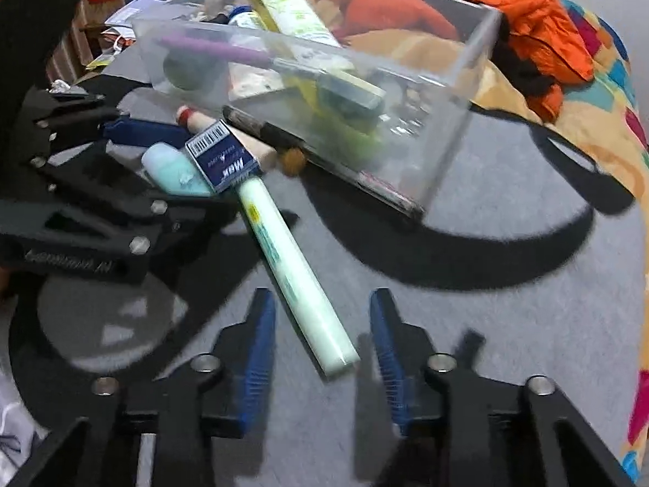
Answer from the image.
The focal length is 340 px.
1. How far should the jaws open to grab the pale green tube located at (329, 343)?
approximately 1.6cm
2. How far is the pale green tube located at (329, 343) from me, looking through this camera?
approximately 12.7cm
